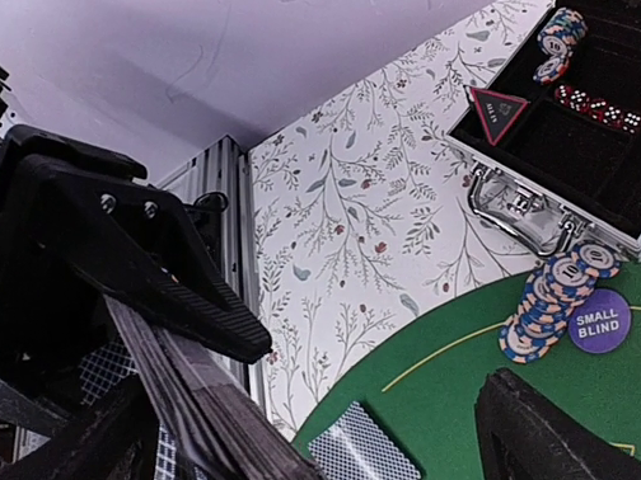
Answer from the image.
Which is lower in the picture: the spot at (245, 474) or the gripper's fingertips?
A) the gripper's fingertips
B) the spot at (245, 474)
B

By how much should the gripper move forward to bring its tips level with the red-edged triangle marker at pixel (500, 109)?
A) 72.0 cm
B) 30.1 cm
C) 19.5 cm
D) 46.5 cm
B

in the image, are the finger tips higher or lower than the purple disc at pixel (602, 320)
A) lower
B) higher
A

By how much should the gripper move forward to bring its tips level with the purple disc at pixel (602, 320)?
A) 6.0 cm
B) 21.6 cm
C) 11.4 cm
C

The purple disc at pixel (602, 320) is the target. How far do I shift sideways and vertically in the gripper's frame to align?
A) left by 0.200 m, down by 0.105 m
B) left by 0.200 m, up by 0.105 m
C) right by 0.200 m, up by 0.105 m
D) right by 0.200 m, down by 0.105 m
D

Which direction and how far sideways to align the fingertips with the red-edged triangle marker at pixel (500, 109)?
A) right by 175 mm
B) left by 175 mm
A

